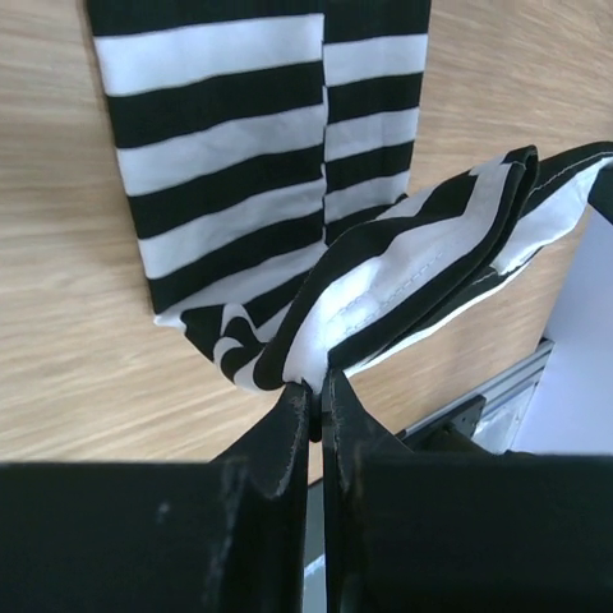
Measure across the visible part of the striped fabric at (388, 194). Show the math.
Physical size ~ 18.9 cm
Edge pixels: (127, 194), (586, 194)
Size in the image = 586 - 127 = 459 px
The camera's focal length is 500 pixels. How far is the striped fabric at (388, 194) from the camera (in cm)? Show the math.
Distance = focal length * physical size / size in the image = 500 * 18.9 / 459 = 20.6 cm
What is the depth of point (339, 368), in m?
0.149
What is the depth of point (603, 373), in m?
0.712
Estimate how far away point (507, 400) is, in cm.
69.6
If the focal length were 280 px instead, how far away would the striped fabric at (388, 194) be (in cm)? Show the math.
Distance = focal length * physical size / size in the image = 280 * 18.9 / 459 = 11.5 cm
